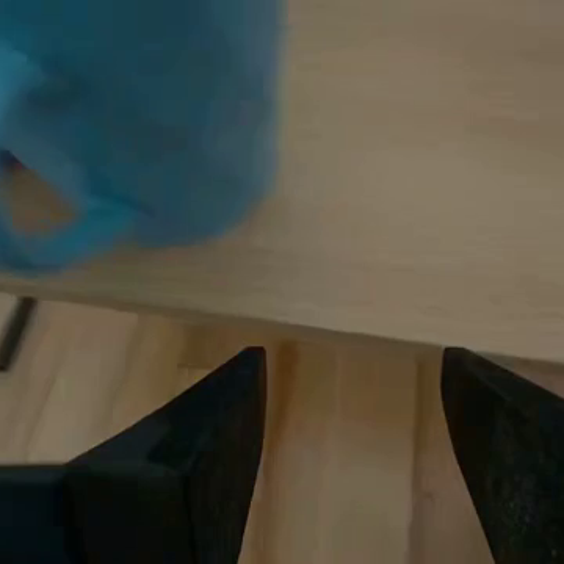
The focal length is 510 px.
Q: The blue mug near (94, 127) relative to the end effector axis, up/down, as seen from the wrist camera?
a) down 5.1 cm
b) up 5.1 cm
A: b) up 5.1 cm
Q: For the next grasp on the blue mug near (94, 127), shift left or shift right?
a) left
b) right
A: a) left
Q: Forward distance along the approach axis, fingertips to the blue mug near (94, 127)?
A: 1.3 cm.
